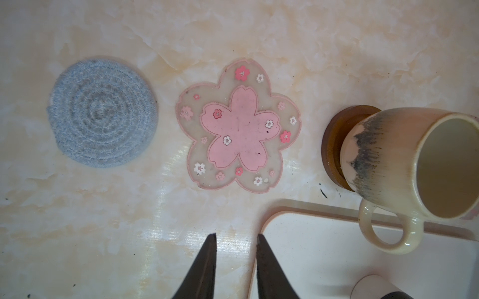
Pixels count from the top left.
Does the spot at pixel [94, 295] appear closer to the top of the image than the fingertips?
no
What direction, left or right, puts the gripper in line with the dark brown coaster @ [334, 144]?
right
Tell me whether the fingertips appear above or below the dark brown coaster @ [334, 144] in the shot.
below
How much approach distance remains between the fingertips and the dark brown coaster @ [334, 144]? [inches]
5.2 inches
